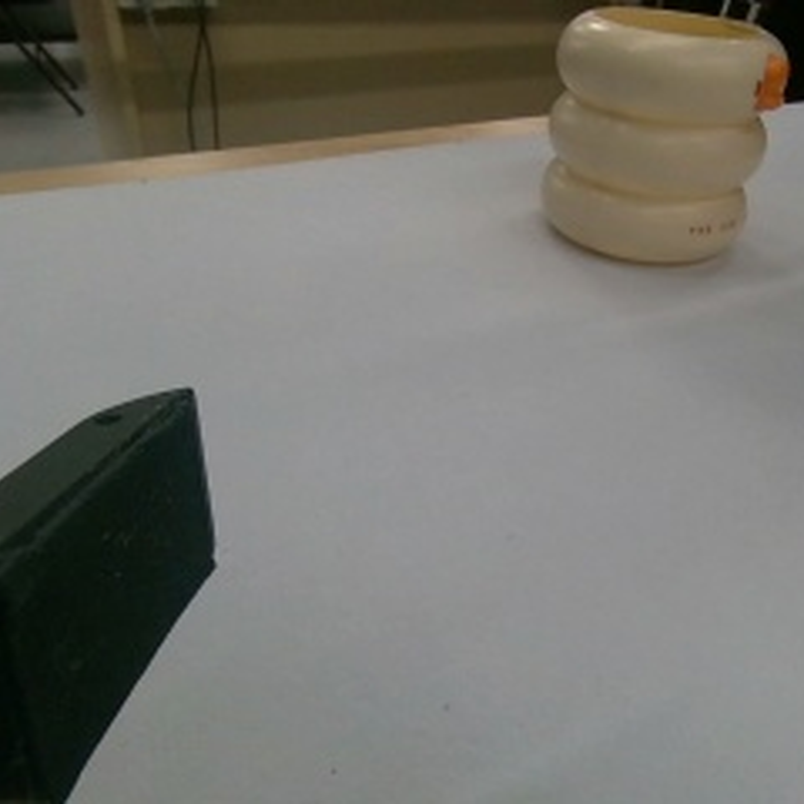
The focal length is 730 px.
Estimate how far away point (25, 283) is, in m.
0.290
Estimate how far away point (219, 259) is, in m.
0.321
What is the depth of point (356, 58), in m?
1.507
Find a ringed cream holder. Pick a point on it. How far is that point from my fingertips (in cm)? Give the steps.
Where the fingertips would meet: pixel (551, 451), depth ≈ 11.4 cm
Ringed cream holder: pixel (675, 75), depth ≈ 29.6 cm
Forward = object depth − fingertip depth = 29.6 − 11.4 = 18.2 cm
Right of the fingertips ≈ 6.6 cm
Down from the fingertips ≈ -14.1 cm
Straight-line distance = √(forward² + right² + down²) = √(18.2² + 6.6² + (-14.1)²) = 24.0 cm
